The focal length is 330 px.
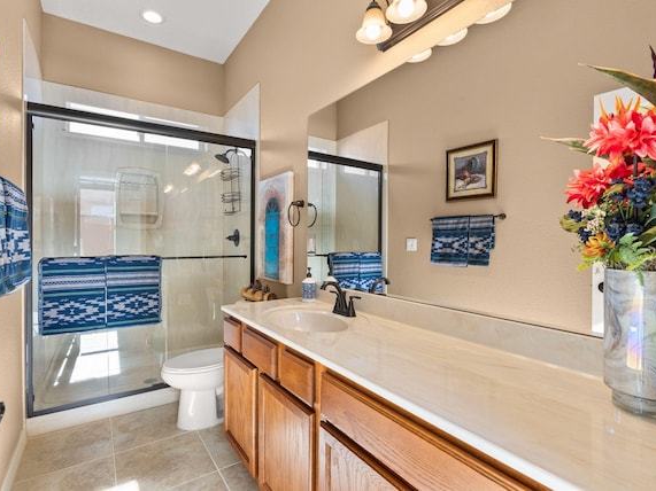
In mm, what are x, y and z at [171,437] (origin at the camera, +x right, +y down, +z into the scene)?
(-982, 1206, 2070)

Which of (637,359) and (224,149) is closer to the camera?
(637,359)

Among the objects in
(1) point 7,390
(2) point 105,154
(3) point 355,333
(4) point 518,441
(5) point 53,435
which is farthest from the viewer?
(2) point 105,154

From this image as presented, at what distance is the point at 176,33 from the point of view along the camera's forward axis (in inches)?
110

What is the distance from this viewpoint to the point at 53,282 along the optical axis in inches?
83.4

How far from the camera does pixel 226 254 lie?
2941mm

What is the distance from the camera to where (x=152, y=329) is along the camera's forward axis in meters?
2.76

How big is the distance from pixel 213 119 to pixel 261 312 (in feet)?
7.88

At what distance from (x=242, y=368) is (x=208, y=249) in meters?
1.55

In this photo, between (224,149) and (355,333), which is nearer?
(355,333)

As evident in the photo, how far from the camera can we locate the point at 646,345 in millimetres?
683

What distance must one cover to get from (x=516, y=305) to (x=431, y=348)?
31cm

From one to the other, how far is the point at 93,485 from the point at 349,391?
1.61 meters

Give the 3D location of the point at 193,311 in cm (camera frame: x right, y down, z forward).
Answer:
(-119, 58, 293)

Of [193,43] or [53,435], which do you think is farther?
[193,43]

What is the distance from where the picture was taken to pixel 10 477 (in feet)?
5.34

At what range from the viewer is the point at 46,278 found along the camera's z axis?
2099 mm

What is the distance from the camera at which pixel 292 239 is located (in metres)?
2.22

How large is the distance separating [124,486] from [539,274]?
6.84 feet

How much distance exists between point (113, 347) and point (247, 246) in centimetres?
130

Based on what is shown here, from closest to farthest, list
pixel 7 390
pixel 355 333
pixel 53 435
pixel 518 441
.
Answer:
pixel 518 441
pixel 355 333
pixel 7 390
pixel 53 435

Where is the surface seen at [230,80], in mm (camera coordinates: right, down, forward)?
(-945, -1591, 3195)

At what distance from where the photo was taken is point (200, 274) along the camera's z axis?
9.57ft
